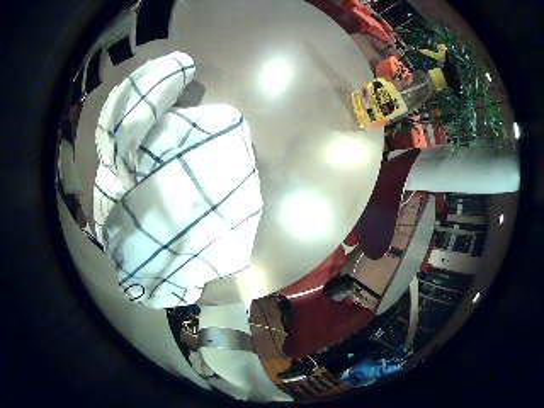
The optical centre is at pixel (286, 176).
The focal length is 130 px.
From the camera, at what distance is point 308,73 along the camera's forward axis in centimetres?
21.1

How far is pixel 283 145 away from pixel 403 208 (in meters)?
0.655

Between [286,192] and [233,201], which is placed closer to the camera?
[233,201]

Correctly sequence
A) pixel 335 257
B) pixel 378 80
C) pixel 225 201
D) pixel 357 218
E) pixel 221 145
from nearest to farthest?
pixel 221 145, pixel 225 201, pixel 378 80, pixel 357 218, pixel 335 257

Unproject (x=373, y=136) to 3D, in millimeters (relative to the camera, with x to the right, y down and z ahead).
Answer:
(199, -85, 265)

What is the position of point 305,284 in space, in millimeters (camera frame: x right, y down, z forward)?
(97, 699, 632)

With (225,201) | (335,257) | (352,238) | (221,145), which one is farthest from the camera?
(335,257)

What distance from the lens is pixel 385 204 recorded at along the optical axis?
0.363m

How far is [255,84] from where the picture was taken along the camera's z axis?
0.579 feet

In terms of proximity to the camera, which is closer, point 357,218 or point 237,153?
point 237,153

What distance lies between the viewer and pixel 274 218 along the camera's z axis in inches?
7.20

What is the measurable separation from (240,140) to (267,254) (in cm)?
17.1

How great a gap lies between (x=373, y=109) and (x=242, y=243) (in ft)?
1.012

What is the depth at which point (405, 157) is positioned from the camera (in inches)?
17.17

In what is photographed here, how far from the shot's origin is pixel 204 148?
0.257 ft

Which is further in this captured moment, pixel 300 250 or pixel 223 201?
pixel 300 250

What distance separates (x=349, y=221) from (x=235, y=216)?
0.698 ft

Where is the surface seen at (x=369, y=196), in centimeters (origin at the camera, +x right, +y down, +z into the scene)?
(17.8, 5.3, 25.4)

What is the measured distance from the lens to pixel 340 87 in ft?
0.781

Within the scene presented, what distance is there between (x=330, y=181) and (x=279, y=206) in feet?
0.323

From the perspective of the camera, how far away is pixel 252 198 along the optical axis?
143 millimetres

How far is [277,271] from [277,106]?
10.64 inches

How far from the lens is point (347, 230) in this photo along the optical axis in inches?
9.13
